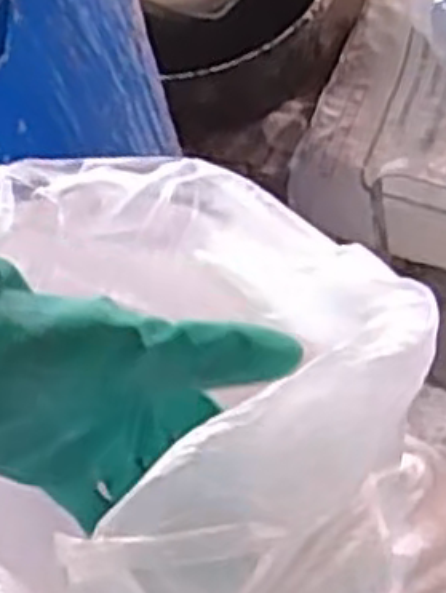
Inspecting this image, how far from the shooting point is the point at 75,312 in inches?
17.95

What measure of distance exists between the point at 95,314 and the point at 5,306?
39 mm

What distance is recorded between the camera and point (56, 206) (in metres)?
0.623

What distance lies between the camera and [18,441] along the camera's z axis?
1.593 feet

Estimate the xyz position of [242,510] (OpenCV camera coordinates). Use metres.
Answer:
(0.008, 0.079, 0.404)

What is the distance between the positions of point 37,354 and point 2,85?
1.451 ft

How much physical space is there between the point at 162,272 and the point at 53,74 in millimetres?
307

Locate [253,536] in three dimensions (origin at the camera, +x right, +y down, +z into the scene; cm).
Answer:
(1.2, 8.8, 40.5)

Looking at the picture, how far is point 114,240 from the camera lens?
25.17 inches

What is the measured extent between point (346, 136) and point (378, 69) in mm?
115

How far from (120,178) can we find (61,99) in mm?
291

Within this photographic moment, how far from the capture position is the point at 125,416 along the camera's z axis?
0.489 metres

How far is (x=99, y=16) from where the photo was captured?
92.7cm

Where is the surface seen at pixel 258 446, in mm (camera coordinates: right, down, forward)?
(14, 56, 406)

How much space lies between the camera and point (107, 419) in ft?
1.601

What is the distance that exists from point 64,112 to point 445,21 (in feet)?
1.075

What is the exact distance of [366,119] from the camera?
1412 millimetres

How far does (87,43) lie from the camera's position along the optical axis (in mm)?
913
